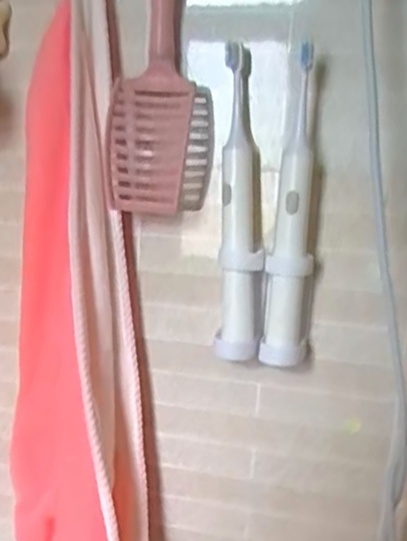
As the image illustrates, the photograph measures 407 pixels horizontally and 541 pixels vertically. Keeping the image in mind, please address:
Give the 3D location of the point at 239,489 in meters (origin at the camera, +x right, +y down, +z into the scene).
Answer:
(0.035, 0.211, 0.667)

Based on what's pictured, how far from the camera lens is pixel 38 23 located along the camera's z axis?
2.249ft

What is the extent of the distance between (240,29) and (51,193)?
222 millimetres

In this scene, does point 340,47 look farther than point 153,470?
No

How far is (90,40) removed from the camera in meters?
0.631

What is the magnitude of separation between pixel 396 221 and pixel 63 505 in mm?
388

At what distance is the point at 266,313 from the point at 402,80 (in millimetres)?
214

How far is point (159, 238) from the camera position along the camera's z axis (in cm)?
66.3

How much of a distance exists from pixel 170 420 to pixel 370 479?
0.636 feet

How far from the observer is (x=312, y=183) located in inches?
23.91

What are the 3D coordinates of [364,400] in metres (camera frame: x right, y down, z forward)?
(0.143, 0.116, 0.630)

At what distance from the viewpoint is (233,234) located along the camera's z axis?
0.608 meters

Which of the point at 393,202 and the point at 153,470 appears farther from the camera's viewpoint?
the point at 153,470

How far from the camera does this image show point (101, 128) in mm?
608

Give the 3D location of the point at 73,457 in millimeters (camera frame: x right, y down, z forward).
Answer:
(-119, 172, 631)

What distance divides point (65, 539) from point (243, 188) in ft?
1.180

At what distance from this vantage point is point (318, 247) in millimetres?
619

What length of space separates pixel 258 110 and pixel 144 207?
12.8 centimetres

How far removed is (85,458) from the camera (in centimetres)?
62.7

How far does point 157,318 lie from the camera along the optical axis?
0.664 m
